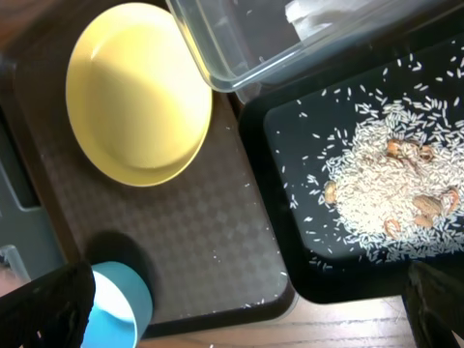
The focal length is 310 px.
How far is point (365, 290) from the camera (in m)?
0.28
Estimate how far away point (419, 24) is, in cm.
23.3
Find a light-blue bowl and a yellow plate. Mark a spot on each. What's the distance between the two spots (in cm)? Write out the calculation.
Light-blue bowl: pixel (124, 333), depth ≈ 39.1 cm
Yellow plate: pixel (138, 91), depth ≈ 34.1 cm
Offset in the image plane ≈ 29.2 cm
Depth offset = 39.1 − 34.1 = 5.0 cm
Total distance = √(offset in the image plane² + depth offset²) = √(29.2² + 5.0²) = 29.6 cm
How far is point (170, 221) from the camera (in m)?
0.36
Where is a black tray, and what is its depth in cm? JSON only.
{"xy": [358, 279], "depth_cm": 28.9}
